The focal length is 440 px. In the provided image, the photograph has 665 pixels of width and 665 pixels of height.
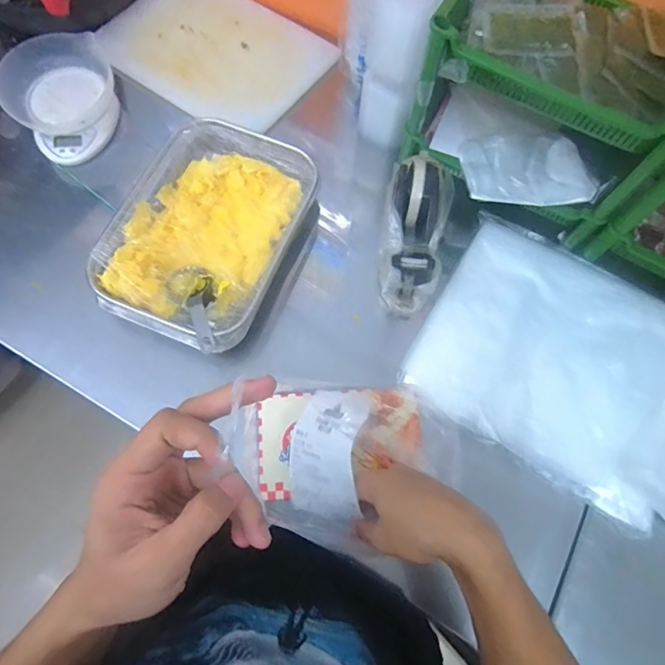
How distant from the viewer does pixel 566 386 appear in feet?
1.780

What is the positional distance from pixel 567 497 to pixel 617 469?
62 millimetres

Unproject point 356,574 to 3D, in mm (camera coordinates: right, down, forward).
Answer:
(23, 238, 433)

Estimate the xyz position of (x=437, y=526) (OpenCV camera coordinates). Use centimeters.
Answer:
(8.1, 15.0, 34.1)

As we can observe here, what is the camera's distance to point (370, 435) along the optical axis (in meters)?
0.471

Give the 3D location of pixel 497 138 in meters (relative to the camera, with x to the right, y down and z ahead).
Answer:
(0.229, -0.269, 0.612)

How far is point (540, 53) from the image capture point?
485 mm

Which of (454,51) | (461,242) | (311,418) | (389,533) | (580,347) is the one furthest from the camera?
(461,242)

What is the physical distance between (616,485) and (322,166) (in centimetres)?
63.5

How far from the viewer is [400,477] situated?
37.6 cm

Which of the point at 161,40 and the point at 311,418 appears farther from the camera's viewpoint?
the point at 161,40

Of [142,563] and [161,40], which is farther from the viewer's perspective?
[161,40]

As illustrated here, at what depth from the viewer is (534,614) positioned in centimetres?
30.9

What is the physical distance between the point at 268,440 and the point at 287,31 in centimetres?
66.3

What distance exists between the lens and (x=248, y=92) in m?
0.714

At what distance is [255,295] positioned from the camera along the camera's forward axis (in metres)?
0.526

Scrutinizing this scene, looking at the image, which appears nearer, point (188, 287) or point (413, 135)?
point (188, 287)

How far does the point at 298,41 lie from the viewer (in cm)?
72.0

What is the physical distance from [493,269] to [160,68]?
59.5 centimetres

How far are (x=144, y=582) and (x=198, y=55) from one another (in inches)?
30.12

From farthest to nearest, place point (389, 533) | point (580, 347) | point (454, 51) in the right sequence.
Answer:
point (580, 347) > point (454, 51) > point (389, 533)

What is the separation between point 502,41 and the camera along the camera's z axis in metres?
0.487

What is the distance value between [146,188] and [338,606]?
53.4 centimetres
